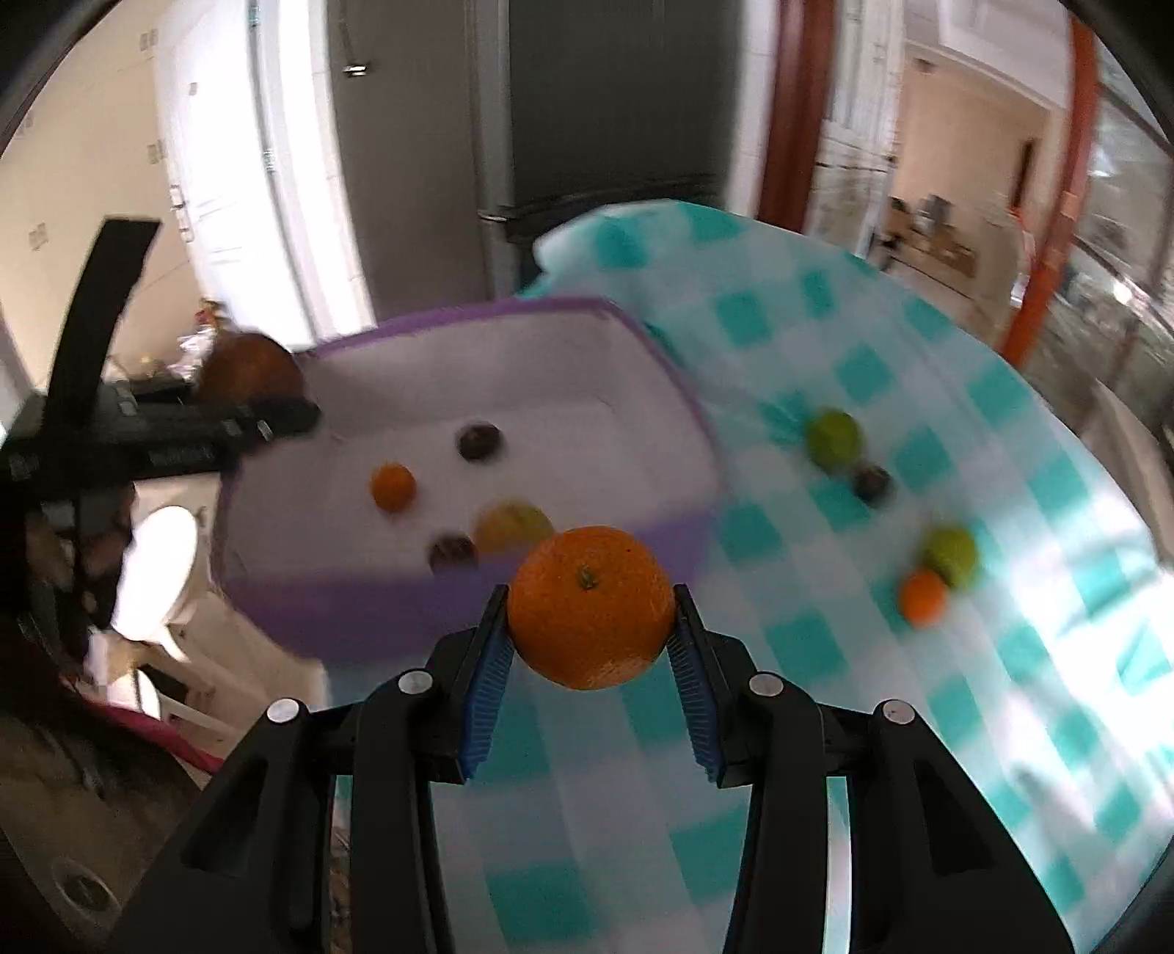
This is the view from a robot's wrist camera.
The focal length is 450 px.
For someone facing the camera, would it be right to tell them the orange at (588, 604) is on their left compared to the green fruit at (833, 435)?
No
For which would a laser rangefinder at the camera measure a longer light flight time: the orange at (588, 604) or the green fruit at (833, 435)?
The green fruit
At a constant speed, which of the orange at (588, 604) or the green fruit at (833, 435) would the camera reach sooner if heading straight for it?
The orange
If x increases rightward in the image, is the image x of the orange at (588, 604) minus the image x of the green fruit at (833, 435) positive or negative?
Negative
